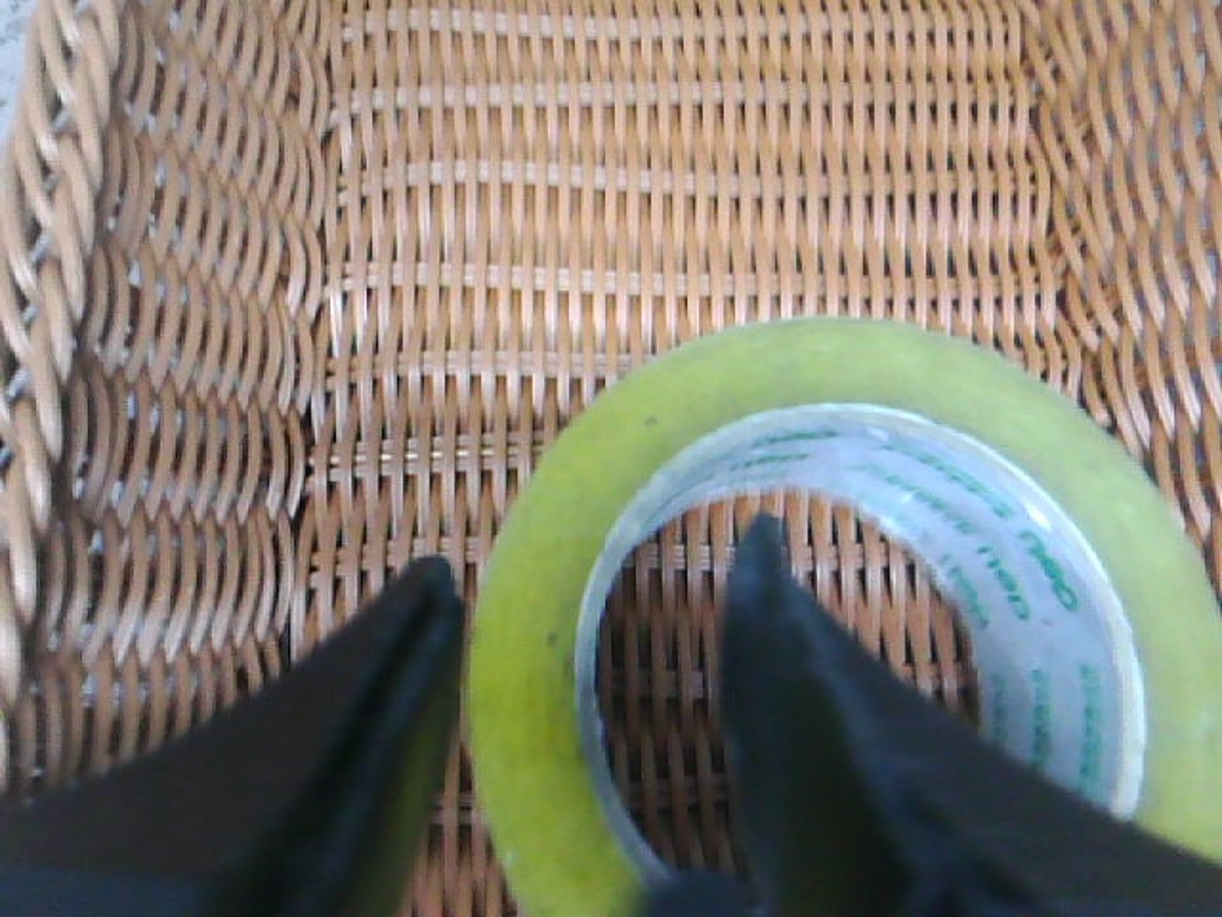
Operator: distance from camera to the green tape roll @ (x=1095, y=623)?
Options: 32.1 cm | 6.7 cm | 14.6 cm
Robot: 14.6 cm
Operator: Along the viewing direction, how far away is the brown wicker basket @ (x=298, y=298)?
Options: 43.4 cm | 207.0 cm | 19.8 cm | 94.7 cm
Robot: 19.8 cm
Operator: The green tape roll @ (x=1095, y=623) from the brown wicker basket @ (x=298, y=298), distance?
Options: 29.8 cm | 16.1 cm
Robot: 16.1 cm
